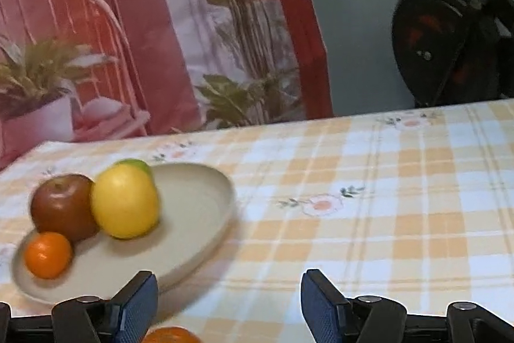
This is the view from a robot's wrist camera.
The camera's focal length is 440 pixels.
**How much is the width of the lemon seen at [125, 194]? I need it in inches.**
A grasp on the lemon seen at [125, 194] requires a jaw opening of about 2 inches.

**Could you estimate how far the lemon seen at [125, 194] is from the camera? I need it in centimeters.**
From the viewpoint of this photo, the lemon seen at [125, 194] is 33 centimeters away.

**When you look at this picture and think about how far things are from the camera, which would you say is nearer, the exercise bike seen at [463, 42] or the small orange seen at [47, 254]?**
Of the small orange seen at [47, 254] and the exercise bike seen at [463, 42], the one nearer the lens is the small orange.

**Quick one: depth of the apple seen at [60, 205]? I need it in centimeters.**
Along the camera's viewing axis, the apple seen at [60, 205] is 34 centimeters out.

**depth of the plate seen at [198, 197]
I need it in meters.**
The plate seen at [198, 197] appears at a camera distance of 0.37 meters.

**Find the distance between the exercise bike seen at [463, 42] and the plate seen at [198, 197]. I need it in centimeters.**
The plate seen at [198, 197] lies at a distance from the exercise bike seen at [463, 42] of about 109 centimeters.

